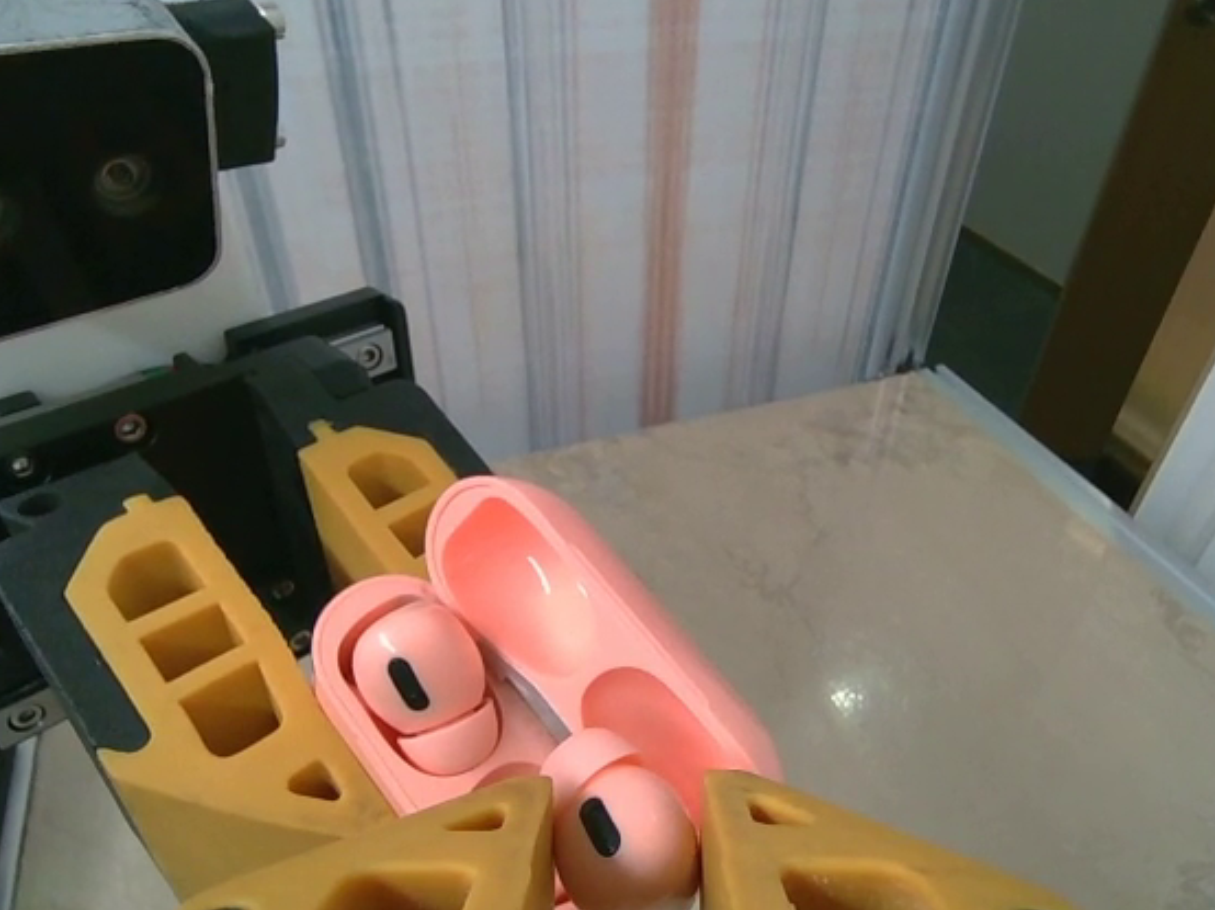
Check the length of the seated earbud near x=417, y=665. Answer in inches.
0.8 in
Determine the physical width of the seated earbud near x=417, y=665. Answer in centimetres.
1.4 cm
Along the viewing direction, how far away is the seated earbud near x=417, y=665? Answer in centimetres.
10.5 cm
